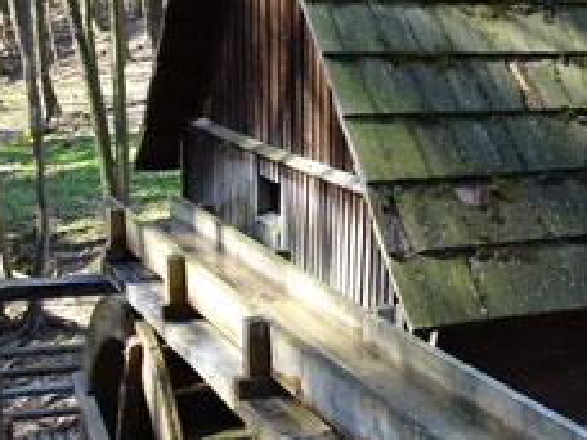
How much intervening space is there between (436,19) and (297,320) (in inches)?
106

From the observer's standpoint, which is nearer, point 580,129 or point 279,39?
point 580,129

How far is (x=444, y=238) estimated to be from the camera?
6.74 m

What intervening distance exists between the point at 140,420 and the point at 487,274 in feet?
12.5

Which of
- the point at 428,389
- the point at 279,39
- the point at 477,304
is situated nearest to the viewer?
the point at 428,389

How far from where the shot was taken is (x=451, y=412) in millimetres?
4357

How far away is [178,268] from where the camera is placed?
715 centimetres

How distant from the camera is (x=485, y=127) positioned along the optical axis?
7.30m

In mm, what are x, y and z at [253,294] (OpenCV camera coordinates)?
(-214, 432, 6801)

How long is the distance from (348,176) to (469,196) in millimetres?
1266

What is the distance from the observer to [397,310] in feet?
23.9

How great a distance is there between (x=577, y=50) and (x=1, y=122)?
2653cm

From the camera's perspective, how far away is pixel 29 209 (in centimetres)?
2400

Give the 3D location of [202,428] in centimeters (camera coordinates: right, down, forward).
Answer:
(-67, 160, 909)

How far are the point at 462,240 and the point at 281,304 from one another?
1151mm

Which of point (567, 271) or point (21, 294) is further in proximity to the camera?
point (21, 294)

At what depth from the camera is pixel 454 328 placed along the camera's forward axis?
6989mm

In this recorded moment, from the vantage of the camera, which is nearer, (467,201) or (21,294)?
(467,201)

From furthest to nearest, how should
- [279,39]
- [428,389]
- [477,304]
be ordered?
[279,39], [477,304], [428,389]

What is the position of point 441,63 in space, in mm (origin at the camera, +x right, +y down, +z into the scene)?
(975, -1041, 7518)

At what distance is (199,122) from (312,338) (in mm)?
6418

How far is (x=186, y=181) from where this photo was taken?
12.7m

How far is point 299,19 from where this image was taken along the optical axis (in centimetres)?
878
